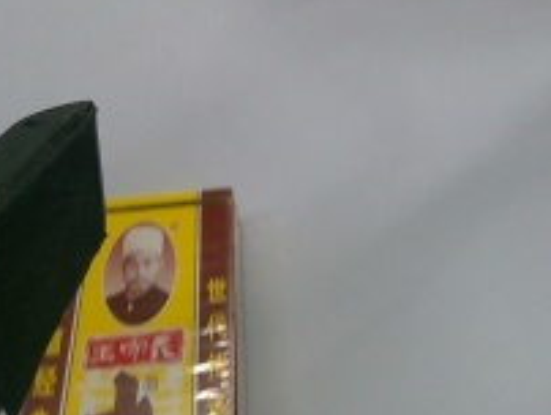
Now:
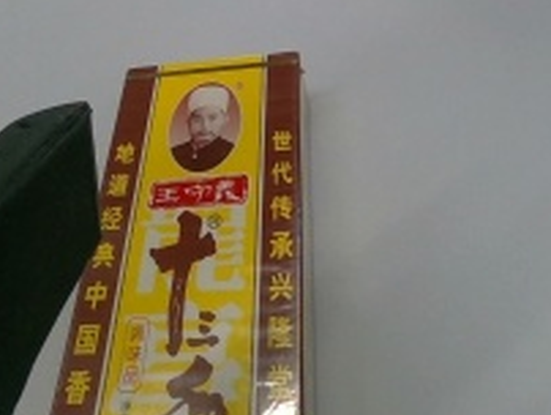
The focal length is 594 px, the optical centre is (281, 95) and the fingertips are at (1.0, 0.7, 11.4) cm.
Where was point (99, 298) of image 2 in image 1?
out of view
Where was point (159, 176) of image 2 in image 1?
[94, 331]
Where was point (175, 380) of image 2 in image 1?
out of view
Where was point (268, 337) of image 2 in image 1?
out of view
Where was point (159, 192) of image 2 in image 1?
[94, 350]
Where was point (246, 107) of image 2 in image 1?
[181, 252]
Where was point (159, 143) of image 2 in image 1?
[94, 292]
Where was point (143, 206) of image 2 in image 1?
[77, 366]
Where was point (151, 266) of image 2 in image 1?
out of view
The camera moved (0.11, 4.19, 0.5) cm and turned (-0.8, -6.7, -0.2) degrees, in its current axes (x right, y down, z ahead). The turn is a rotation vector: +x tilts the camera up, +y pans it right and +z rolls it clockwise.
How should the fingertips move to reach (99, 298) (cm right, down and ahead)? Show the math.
Same point in image 1: out of view, so can't triangulate
Depth ≈ 15.0 cm
Right of the camera = (x - centre x) · depth / focal length = (99 - 281) · 15.0 / 594 = -4.6 cm
Down from the camera = (y - centre y) · depth / focal length = (298 - 95) · 15.0 / 594 = 5.1 cm
Offset = (right, down, depth) - fingertips = (-4.6, 5.1, 15.0) - (1.0, 0.7, 11.4) = (-5.6, 4.4, 3.6) cm
If I closed now, would that point be between the fingertips? no
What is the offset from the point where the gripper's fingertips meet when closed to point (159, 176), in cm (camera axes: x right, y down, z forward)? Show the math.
Same point in image 1: (94, 331)
Lens distortion: small
With the camera's turn undone = (94, 331) rotated by (0.8, 6.7, 0.2) degrees = (168, 314)
Shift in y = 314 - 176 = 138 px
Pixels from centre = 314 - 95 = 219 px
Depth = (focal length · move down - pixels from centre · move ahead) / shift = (594 · 4.19 - 219 · 0.5) / 138 = (2488.86 - 109.5) / 138 = 2379.36 / 138 = 17.2 cm
Right of the camera = (x - centre x) · depth / focal length = (159 - 281) · 17.2 / 594 = -3.5 cm
Down from the camera = (y - centre y) · depth / focal length = (176 - 95) · 17.2 / 594 = 2.3 cm
Offset = (right, down, depth) - fingertips = (-3.5, 2.3, 17.2) - (1.0, 0.7, 11.4) = (-4.5, 1.6, 5.8) cm
If I closed now, would that point be between the fingertips? no
